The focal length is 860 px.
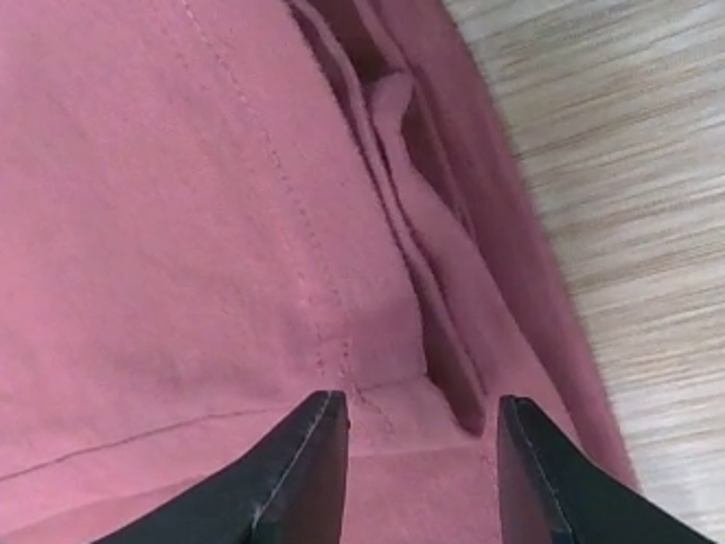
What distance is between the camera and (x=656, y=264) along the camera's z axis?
6.24 inches

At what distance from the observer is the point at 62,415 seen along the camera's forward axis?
21.4cm

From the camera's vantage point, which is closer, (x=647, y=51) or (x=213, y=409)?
(x=647, y=51)

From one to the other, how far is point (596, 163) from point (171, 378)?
0.106 metres

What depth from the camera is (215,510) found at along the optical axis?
0.298ft

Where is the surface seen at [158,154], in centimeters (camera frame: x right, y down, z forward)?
(-4.1, -2.4, 17.9)

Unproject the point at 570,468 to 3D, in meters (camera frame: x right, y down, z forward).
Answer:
(0.026, 0.024, 0.103)

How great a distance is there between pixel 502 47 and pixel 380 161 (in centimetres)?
3.1

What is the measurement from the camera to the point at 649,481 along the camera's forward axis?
0.562 ft

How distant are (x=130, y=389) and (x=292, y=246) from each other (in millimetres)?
60

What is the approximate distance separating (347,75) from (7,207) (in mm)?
89

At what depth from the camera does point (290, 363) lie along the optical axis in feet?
0.603

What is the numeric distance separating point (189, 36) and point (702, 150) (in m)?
0.096

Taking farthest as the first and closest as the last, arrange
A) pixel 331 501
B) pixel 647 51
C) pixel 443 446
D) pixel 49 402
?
1. pixel 49 402
2. pixel 443 446
3. pixel 647 51
4. pixel 331 501

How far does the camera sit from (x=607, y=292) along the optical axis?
16.3 centimetres

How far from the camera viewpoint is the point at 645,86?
15.1 centimetres

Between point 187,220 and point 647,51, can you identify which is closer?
point 647,51

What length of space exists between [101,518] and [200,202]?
3.71 inches

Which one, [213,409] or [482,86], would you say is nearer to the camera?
[482,86]

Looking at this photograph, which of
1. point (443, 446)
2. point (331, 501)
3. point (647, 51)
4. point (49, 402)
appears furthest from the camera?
point (49, 402)

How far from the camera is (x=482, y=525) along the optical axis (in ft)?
0.605

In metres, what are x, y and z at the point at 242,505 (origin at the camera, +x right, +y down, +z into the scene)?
(-0.013, 0.025, 0.092)

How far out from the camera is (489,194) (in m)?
0.163
